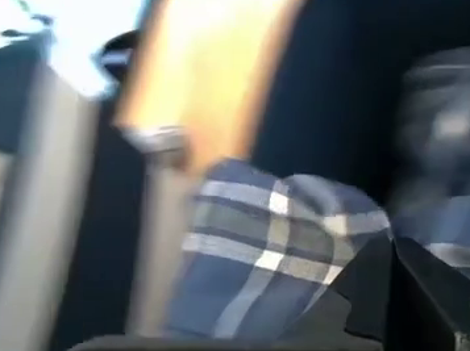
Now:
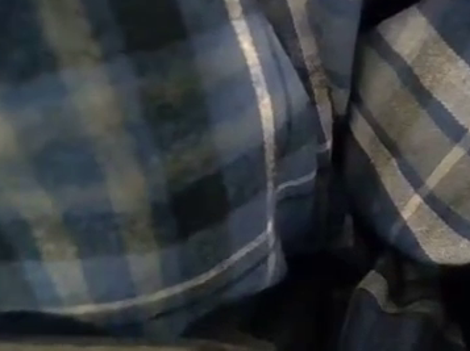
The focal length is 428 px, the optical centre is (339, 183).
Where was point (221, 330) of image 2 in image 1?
on the gripper
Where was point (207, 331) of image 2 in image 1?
on the gripper
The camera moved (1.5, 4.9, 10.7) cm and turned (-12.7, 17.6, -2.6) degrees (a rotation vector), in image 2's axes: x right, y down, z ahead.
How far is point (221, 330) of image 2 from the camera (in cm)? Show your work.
In image 1: it moves with the camera, so can't triangulate
Depth by eye ~ 6.3 cm
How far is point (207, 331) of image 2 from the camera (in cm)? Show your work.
In image 1: it moves with the camera, so can't triangulate
Depth by eye ~ 6.3 cm
